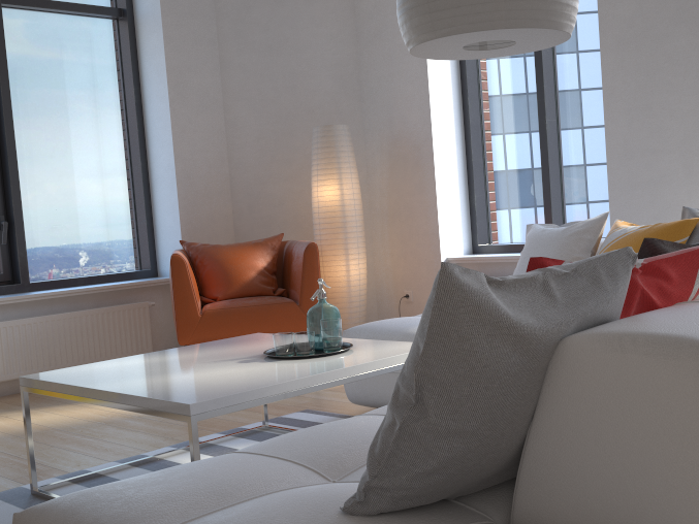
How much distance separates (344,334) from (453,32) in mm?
1804

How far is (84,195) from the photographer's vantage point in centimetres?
638

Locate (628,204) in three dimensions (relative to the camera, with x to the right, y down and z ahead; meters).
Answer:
(1.58, -0.32, 5.14)

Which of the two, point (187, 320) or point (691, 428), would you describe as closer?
point (691, 428)

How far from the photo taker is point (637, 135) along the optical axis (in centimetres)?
506

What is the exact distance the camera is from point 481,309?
1.34m

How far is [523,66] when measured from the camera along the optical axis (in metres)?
6.12

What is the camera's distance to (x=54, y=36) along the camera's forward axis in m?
6.25

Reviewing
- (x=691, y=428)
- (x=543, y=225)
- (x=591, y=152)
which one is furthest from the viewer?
(x=591, y=152)

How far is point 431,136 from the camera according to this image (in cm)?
615

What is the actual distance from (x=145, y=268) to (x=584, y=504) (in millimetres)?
5536

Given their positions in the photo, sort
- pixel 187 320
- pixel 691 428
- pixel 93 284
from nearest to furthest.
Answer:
pixel 691 428, pixel 187 320, pixel 93 284

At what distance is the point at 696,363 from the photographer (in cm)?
128

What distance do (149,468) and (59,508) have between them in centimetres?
186

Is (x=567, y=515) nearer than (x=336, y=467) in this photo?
Yes

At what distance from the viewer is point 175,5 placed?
6364mm

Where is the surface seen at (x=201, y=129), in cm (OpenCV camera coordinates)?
(-104, -93, 650)

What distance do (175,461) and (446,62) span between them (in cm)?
365

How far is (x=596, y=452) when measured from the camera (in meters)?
1.40

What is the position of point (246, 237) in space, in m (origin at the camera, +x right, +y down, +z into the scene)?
(-0.75, -0.18, 6.67)

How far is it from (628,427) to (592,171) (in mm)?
4672

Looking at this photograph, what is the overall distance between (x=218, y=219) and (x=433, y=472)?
526cm

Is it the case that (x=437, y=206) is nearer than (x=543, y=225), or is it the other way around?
(x=543, y=225)
